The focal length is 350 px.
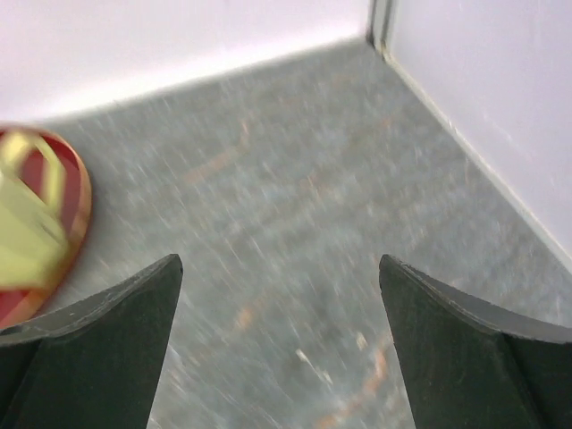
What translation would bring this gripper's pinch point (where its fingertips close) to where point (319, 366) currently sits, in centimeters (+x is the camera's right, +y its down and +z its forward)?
(2.9, 9.7, 12.0)

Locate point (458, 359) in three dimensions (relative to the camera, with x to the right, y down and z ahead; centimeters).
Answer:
(4.2, 3.5, 8.3)

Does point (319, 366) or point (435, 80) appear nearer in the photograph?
point (319, 366)

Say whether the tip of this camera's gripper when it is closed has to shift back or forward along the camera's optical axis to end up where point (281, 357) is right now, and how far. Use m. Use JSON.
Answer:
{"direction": "forward", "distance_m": 0.126}

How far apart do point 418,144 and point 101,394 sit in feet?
1.246

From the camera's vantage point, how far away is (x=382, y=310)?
0.289m

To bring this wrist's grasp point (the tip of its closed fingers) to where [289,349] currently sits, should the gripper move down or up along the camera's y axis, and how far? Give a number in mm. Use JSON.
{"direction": "down", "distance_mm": 86}

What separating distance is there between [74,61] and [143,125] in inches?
4.85

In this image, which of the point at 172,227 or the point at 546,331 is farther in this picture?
the point at 172,227

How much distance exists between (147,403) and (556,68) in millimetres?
371

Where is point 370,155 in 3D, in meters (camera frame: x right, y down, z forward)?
(0.094, -0.065, 0.382)

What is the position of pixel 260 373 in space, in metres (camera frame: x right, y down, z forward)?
(-0.018, 0.122, 0.269)

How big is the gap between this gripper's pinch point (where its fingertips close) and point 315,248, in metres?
0.179

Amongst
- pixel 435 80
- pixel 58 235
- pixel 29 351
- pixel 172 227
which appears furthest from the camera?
pixel 435 80

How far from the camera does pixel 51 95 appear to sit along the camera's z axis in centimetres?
46.2

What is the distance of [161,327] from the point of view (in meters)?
0.124

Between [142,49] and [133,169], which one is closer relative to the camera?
[133,169]

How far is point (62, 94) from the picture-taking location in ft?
1.532

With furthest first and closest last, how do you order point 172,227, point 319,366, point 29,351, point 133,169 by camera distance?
1. point 133,169
2. point 172,227
3. point 319,366
4. point 29,351

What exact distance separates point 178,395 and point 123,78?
413 mm

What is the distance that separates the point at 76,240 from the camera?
322 millimetres

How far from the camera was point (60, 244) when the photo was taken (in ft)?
0.999

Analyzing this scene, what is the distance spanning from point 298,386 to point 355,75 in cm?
38.1

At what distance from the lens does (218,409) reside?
0.257 meters

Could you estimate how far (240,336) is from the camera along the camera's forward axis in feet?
0.936

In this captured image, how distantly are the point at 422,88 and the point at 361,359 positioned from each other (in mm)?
347

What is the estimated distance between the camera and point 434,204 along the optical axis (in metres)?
0.342
